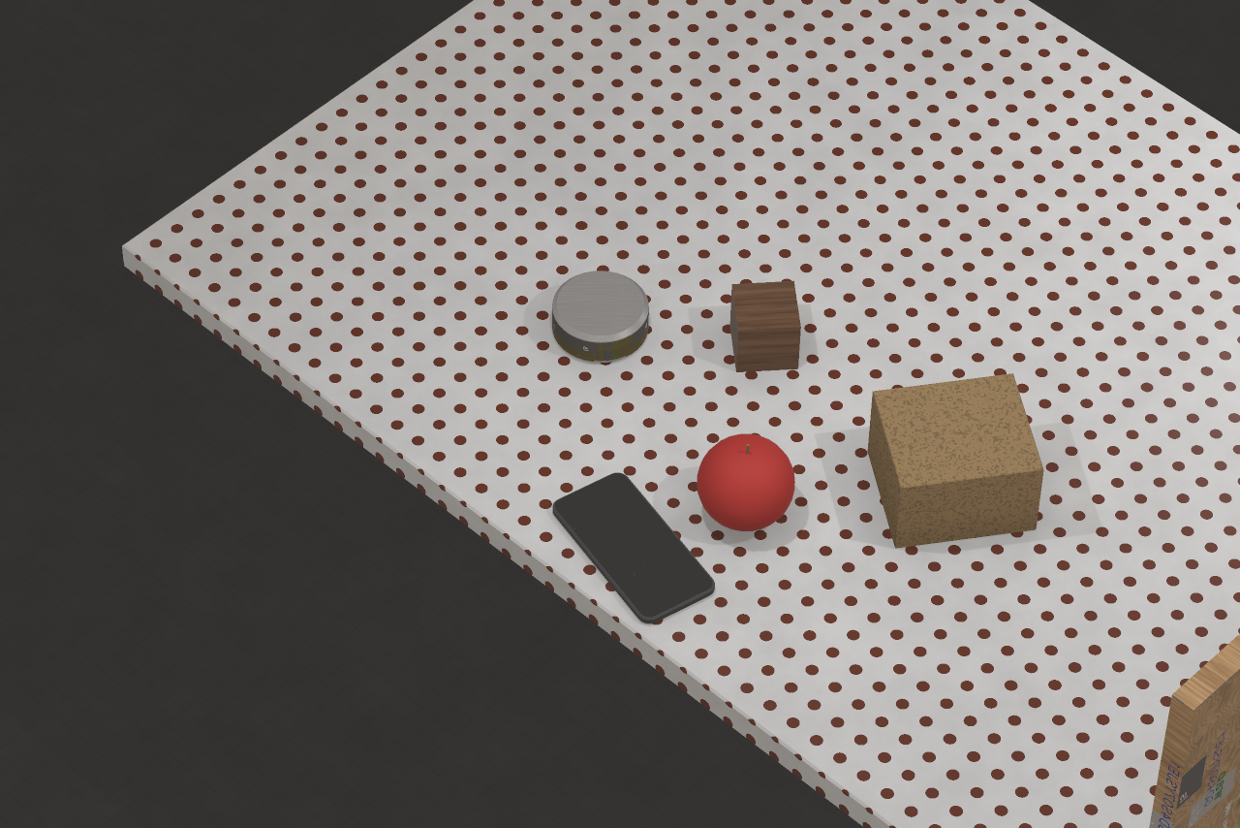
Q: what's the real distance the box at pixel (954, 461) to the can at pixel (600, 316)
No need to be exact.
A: approx. 0.4 meters
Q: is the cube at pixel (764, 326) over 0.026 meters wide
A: yes
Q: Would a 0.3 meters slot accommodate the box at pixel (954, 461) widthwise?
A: yes
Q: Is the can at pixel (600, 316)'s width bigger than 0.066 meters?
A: yes
